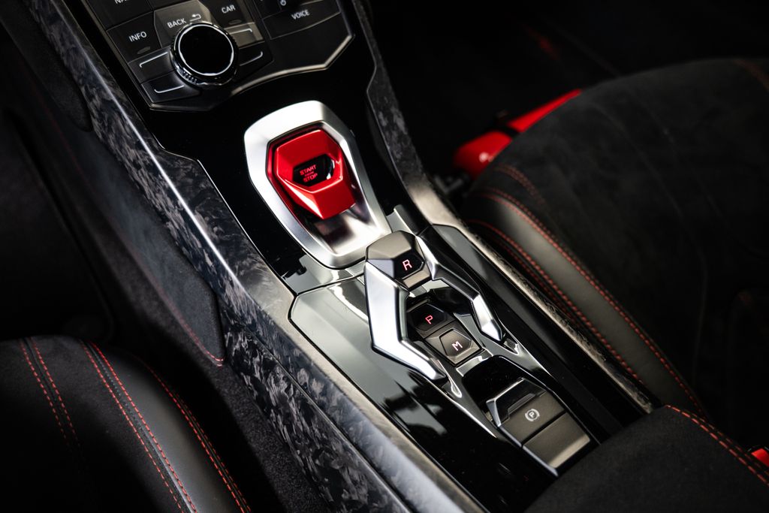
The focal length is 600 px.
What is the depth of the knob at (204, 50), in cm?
42.0
